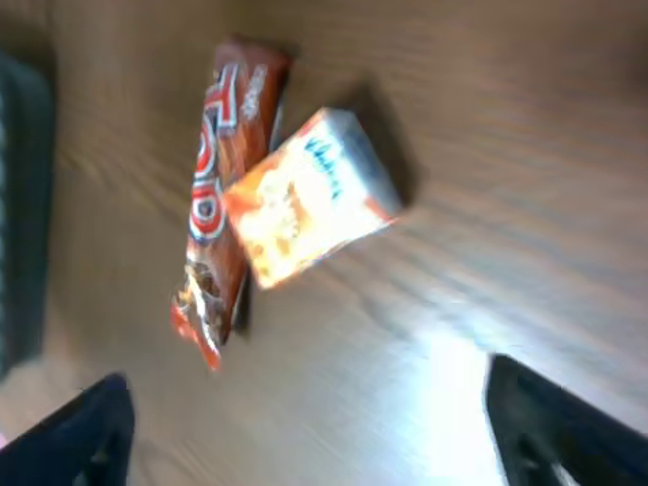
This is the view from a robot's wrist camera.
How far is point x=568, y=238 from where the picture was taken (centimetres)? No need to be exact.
Somewhere near 16 cm.
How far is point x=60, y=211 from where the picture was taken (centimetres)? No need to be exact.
Somewhere near 40 cm.
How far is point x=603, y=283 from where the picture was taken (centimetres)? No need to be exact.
Somewhere near 15 cm.
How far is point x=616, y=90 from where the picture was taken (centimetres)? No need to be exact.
Somewhere near 14 cm.
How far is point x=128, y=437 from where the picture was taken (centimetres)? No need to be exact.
Somewhere near 8 cm.
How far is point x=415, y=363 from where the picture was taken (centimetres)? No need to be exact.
Somewhere near 20 cm.
